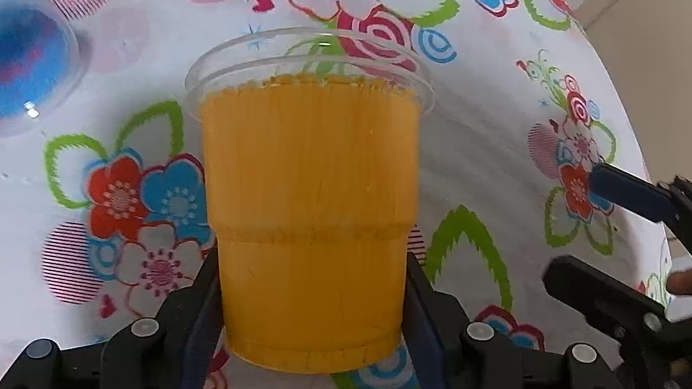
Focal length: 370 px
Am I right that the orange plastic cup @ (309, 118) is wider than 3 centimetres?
Yes.
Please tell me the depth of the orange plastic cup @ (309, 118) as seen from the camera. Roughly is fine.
Approx. 8 centimetres.
